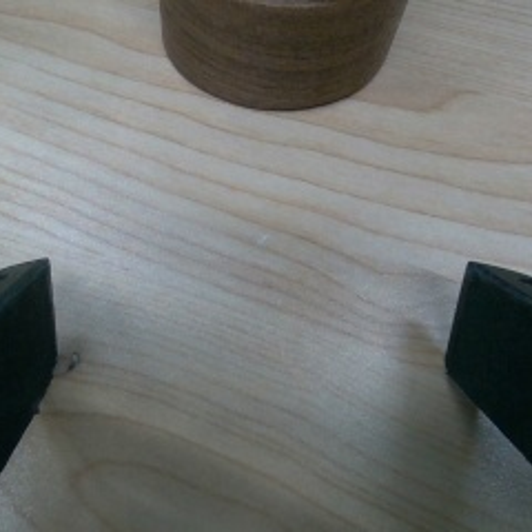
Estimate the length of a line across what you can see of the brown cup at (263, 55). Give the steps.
Actual size: about 6.1 cm
Edges: (167, 55), (386, 55)
Size in the image = 386 - 167 = 219 px
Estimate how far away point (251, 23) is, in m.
0.111
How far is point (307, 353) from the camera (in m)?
0.102
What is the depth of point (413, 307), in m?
0.106
